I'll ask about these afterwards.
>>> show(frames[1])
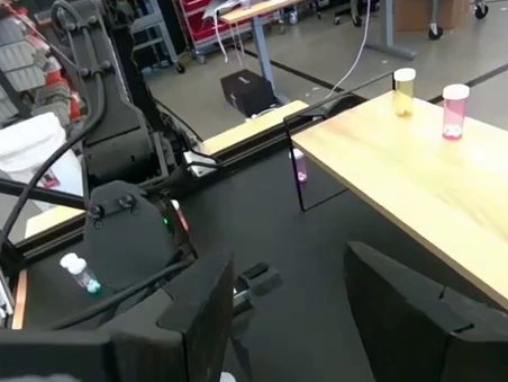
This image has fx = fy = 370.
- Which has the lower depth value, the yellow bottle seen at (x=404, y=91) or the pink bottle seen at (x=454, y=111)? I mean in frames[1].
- It's the pink bottle.
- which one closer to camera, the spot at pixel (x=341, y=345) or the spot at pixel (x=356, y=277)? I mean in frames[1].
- The spot at pixel (x=356, y=277), by the look of it.
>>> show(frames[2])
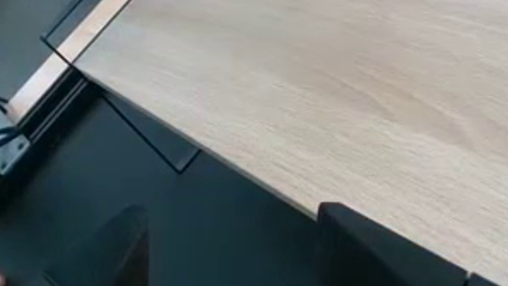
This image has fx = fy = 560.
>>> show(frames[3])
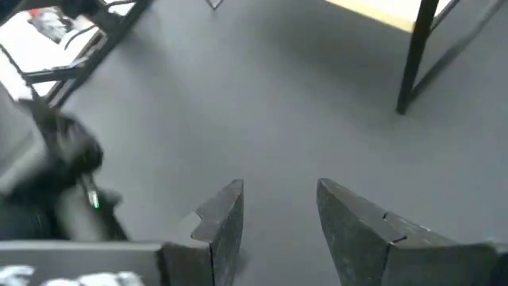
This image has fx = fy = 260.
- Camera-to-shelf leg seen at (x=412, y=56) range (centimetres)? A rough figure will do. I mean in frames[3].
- Its depth is about 19 centimeters.
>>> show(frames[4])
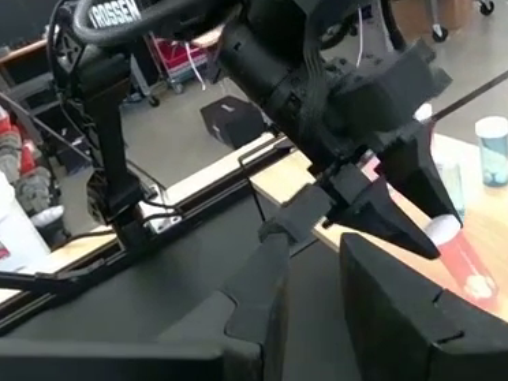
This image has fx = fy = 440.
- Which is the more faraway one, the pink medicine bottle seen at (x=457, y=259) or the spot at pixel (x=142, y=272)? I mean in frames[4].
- It would be the spot at pixel (x=142, y=272).
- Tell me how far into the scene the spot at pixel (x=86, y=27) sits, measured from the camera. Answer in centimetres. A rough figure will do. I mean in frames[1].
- 38 centimeters or so.
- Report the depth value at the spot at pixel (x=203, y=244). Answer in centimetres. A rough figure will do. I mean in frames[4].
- Maybe 74 centimeters.
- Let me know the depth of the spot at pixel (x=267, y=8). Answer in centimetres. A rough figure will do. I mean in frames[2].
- It's 31 centimeters away.
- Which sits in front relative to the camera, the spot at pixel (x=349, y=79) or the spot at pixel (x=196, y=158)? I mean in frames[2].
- The spot at pixel (x=349, y=79) is the nearer one.
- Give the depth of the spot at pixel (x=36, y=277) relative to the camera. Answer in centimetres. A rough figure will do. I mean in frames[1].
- Looks like 66 centimeters.
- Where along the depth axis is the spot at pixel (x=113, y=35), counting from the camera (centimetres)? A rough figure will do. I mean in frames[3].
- It's about 60 centimeters away.
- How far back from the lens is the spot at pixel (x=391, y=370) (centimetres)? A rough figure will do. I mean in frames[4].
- Approximately 7 centimeters.
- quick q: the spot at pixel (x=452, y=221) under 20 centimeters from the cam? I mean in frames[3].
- no
